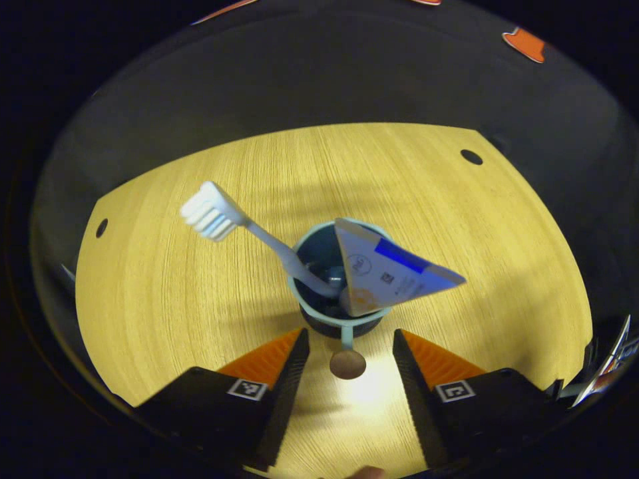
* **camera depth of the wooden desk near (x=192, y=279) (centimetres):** 23.6
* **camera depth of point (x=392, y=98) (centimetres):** 28.6
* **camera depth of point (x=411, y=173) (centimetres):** 28.8
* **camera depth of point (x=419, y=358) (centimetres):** 8.4
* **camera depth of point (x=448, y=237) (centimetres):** 23.6
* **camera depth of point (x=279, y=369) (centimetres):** 8.2
